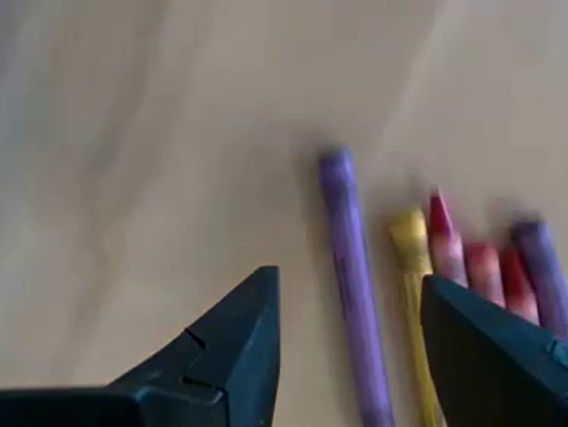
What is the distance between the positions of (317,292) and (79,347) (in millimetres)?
63

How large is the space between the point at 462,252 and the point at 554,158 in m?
0.036

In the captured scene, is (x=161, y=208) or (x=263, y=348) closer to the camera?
(x=263, y=348)

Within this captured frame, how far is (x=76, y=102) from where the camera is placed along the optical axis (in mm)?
130

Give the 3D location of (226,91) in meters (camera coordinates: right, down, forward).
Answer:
(-0.014, -0.030, 0.131)

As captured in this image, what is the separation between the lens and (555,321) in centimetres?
13.3

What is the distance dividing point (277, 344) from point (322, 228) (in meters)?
0.048

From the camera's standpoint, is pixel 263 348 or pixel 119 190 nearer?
pixel 263 348

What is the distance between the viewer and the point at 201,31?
5.07 inches

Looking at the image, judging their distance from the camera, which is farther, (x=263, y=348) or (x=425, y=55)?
(x=425, y=55)

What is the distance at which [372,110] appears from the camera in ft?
0.434

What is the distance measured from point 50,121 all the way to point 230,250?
5.4 centimetres

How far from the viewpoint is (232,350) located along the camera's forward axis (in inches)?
2.77

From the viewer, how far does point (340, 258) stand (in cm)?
13.4

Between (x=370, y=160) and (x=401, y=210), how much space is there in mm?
15

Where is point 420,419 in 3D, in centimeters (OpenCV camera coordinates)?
(3.7, 5.6, 14.1)

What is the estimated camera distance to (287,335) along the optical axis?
13.9 cm

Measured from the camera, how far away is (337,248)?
0.134 metres

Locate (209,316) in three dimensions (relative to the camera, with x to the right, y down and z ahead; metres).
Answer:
(-0.011, 0.016, 0.081)

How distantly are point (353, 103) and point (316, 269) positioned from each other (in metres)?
0.044

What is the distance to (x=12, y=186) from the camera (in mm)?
132
